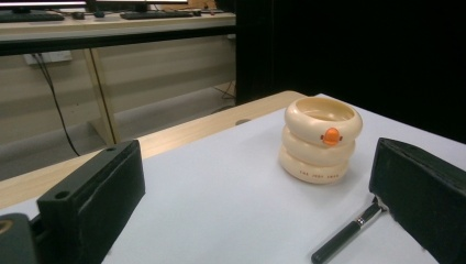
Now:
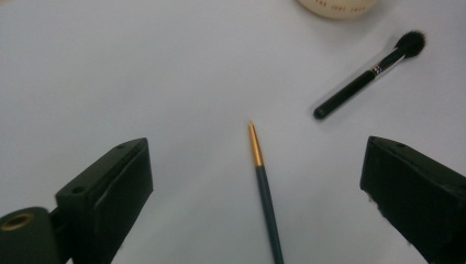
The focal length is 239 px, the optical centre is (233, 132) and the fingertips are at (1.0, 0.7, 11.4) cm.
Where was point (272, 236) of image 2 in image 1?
out of view
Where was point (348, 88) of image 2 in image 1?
[338, 237]
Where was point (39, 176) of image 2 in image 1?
out of view
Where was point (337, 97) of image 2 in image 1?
[330, 244]
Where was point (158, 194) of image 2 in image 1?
out of view
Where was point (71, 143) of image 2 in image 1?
out of view
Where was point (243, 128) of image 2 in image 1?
out of view
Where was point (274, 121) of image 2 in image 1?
out of view
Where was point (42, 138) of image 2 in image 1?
out of view
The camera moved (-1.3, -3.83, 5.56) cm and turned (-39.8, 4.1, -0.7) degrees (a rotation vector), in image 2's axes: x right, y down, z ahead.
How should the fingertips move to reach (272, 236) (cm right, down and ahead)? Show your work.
Same point in image 1: out of view, so can't triangulate
Estimated depth: about 17.7 cm
Right of the camera = (x - centre x) * depth / focal length = (272 - 233) * 17.7 / 239 = 2.9 cm
Down from the camera = (y - centre y) * depth / focal length = (236 - 132) * 17.7 / 239 = 7.7 cm
Offset = (right, down, depth) - fingertips = (2.9, 7.7, 17.7) - (1.0, 0.7, 11.4) = (1.9, 7.0, 6.3) cm
Between the fingers? no
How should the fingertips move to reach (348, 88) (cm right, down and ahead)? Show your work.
Same point in image 1: (338, 237)
Lens distortion: small
Corrected for the turn = (338, 237) rotated by (39.8, -4.1, 0.7) degrees = (313, 64)
Parallax in x = 313 - 348 = -35 px
Pixels from centre = 313 - 233 = 80 px
Depth = (focal length * move right - pixels from centre * move ahead) / parallax = (239 * (-1.3) - 80 * 5.56) / (-35) = (-310.7 - 444.8) / (-35) = -755.5 / (-35) = 21.6 cm
Right of the camera = (x - centre x) * depth / focal length = (348 - 233) * 21.6 / 239 = 10.4 cm
Down from the camera = (y - centre y) * depth / focal length = (88 - 132) * 21.6 / 239 = -4.0 cm
Offset = (right, down, depth) - fingertips = (10.4, -4.0, 21.6) - (1.0, 0.7, 11.4) = (9.4, -4.7, 10.2) cm
Between the fingers? no
